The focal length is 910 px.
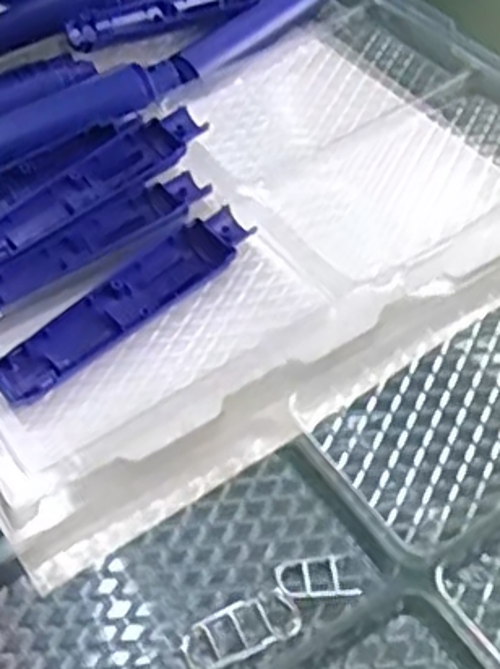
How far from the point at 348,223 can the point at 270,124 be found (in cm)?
10.4

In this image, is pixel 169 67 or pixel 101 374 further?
pixel 169 67

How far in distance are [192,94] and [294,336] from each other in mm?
217

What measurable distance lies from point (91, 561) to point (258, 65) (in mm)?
381

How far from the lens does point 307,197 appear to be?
56.4 centimetres

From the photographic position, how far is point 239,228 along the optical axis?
0.53 metres

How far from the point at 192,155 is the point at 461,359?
8.15 inches

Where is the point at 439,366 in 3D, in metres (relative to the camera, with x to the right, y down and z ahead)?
(0.098, 0.016, 0.486)

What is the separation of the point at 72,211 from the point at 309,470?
0.22m

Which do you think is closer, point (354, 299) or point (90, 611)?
point (90, 611)

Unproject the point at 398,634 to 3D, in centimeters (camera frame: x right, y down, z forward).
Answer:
(6.2, 12.6, 39.8)

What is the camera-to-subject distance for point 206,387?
451mm

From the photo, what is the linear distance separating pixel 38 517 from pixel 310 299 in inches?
7.86

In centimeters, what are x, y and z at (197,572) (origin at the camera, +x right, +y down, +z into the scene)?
(-2.4, 10.7, 41.6)

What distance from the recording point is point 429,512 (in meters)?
0.44

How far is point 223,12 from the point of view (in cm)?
69.0

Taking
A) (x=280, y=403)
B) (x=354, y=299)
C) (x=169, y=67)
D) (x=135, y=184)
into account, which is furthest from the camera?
(x=169, y=67)

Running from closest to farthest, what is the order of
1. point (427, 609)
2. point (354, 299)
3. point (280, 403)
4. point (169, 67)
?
1. point (427, 609)
2. point (280, 403)
3. point (354, 299)
4. point (169, 67)

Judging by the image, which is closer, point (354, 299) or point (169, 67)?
point (354, 299)

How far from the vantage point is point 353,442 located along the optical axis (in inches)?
17.97

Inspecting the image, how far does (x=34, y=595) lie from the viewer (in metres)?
0.41

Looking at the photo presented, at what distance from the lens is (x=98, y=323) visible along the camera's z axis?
1.629 feet

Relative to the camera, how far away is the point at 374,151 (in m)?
0.59
